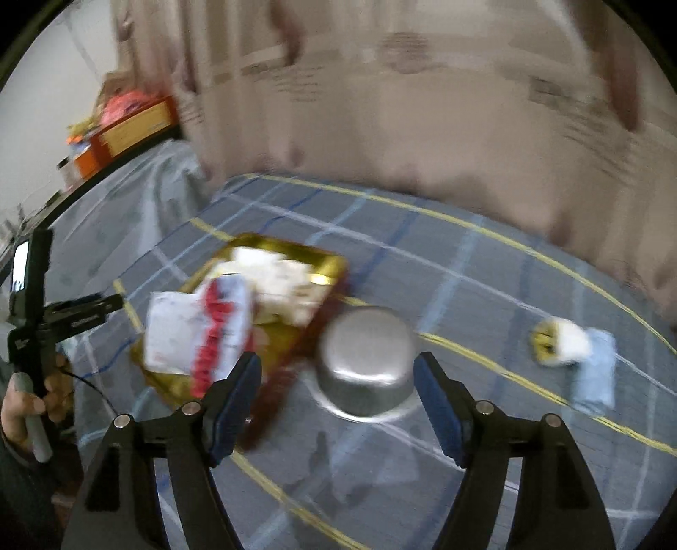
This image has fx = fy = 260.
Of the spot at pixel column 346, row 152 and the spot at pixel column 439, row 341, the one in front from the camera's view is the spot at pixel column 439, row 341.
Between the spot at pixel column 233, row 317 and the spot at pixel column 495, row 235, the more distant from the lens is the spot at pixel column 495, row 235.
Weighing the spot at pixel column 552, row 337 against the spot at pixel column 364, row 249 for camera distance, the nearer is the spot at pixel column 552, row 337.
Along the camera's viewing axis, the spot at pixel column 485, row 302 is 28.9cm out.
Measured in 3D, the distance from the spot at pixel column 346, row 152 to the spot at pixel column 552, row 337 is 45.8cm.
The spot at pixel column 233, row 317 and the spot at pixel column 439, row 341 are 20.8cm apart.
